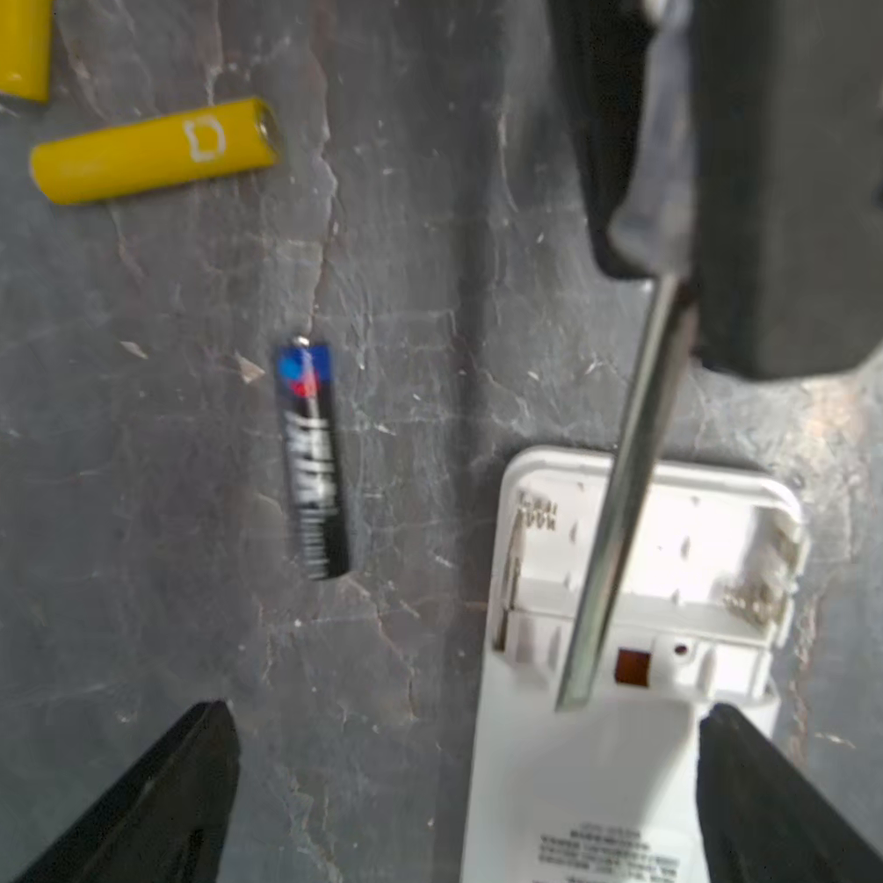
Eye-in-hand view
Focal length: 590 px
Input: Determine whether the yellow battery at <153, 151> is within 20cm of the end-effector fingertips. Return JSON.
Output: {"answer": true}
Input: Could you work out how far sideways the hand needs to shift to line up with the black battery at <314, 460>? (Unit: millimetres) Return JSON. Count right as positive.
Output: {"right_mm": -28}
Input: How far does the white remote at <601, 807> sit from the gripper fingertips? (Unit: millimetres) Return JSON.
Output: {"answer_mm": 38}
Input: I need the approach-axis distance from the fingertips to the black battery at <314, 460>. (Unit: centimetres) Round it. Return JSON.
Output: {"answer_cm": 4}
